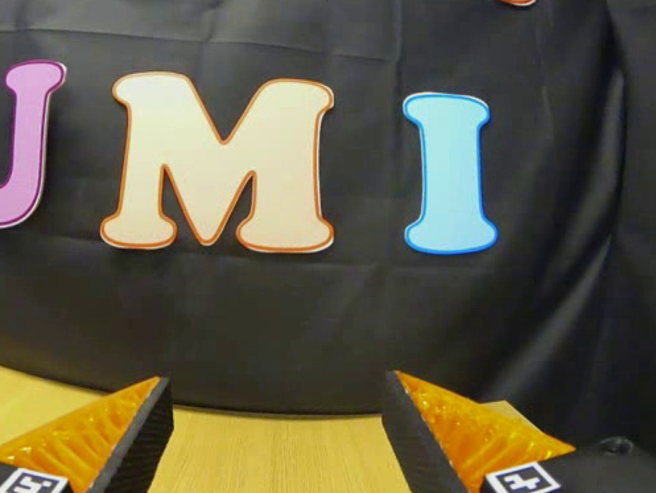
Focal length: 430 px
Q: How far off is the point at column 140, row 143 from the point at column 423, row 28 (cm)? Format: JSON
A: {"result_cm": 55.6}
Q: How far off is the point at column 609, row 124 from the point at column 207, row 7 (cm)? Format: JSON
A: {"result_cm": 88.1}
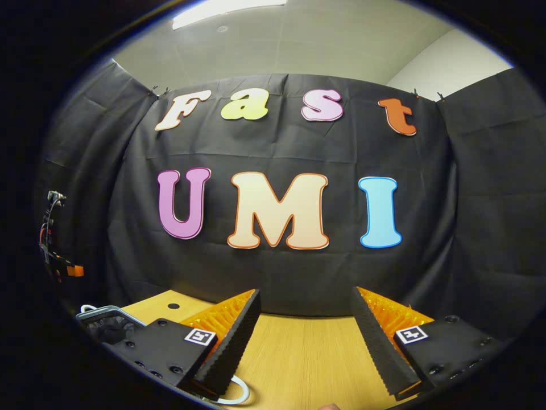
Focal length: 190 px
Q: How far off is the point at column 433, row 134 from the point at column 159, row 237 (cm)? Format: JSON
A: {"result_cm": 146.0}
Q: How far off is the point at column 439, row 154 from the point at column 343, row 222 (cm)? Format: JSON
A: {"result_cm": 66.3}
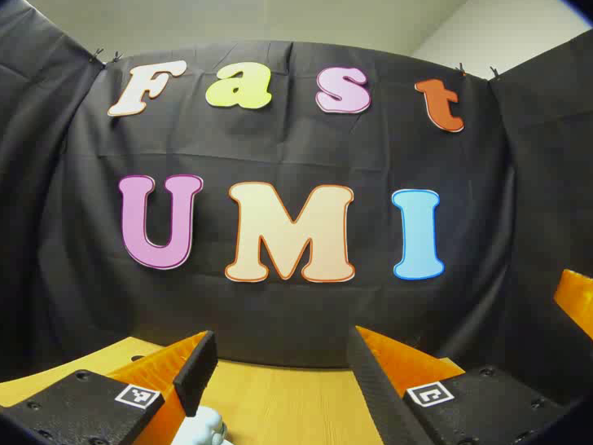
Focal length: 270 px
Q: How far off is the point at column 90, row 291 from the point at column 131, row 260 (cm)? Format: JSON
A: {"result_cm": 25.2}
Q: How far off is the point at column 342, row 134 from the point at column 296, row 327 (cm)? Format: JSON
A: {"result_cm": 68.4}
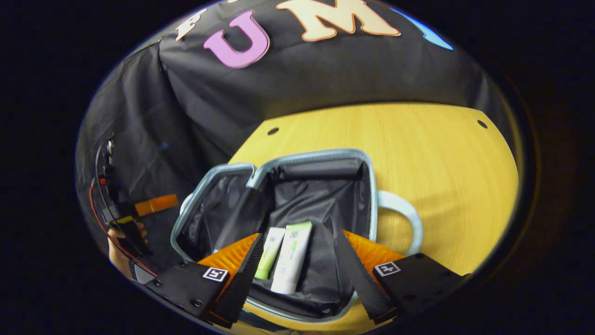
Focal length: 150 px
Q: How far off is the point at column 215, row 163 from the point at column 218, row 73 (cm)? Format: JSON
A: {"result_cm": 57.7}
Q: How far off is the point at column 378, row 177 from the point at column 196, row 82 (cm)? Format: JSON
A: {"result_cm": 88.6}
